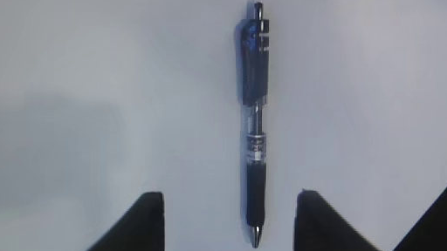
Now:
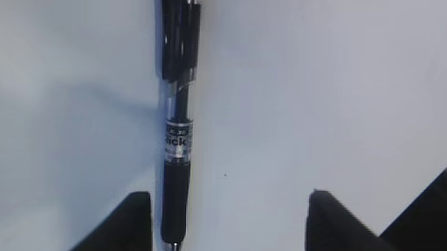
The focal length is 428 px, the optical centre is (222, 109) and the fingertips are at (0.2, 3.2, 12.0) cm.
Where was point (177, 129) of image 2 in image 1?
[255, 139]
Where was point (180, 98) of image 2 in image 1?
[256, 117]
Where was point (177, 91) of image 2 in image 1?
[254, 112]
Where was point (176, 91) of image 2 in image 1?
[254, 113]
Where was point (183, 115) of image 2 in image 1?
[259, 129]
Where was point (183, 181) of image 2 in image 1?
[261, 178]
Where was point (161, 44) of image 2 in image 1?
[241, 81]
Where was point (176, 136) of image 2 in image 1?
[255, 145]
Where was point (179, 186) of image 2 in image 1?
[258, 182]
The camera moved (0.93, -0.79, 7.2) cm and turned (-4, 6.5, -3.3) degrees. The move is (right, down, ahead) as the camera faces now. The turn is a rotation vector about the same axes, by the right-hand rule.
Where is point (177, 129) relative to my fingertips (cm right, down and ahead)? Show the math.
Match in image 1: (255, 139)
Lens distortion: small
With the camera's turn undone = (255, 139) rotated by (4, -6.5, 3.3) degrees = (205, 109)
Disparity in x = 205 − 177 = 28 px
Pixels from centre = 205 − 222 = -17 px
Depth = (focal length × move right − pixels from centre × move ahead) / disparity = (428 × 0.93 − (-17) × 7.2) / 28 = (398.04 − (-122.4)) / 28 = 520.44 / 28 = 18.6 cm
Right of the camera = (x − centre x) × depth / focal length = (177 − 222) × 18.6 / 428 = -2.0 cm
Down from the camera = (y − centre y) × depth / focal length = (129 − 109) × 18.6 / 428 = 0.9 cm
Offset = (right, down, depth) − fingertips = (-2.0, 0.9, 18.6) − (0.2, 3.2, 12.0) = (-2.2, -2.3, 6.6) cm
Between the fingers? no
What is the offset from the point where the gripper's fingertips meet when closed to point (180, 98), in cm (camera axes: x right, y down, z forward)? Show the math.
Match in image 1: (256, 117)
Lens distortion: small
With the camera's turn undone = (256, 117) rotated by (4, -6.5, 3.3) degrees = (208, 88)
Disparity in x = 208 − 180 = 28 px
Pixels from centre = 208 − 222 = -14 px
Depth = (focal length × move right − pixels from centre × move ahead) / disparity = (428 × 0.93 − (-14) × 7.2) / 28 = (398.04 − (-100.8)) / 28 = 498.84 / 28 = 17.8 cm
Right of the camera = (x − centre x) × depth / focal length = (180 − 222) × 17.8 / 428 = -1.7 cm
Down from the camera = (y − centre y) × depth / focal length = (98 − 109) × 17.8 / 428 = -0.5 cm
Offset = (right, down, depth) − fingertips = (-1.7, -0.5, 17.8) − (0.2, 3.2, 12.0) = (-1.9, -3.7, 5.8) cm
Between the fingers? no
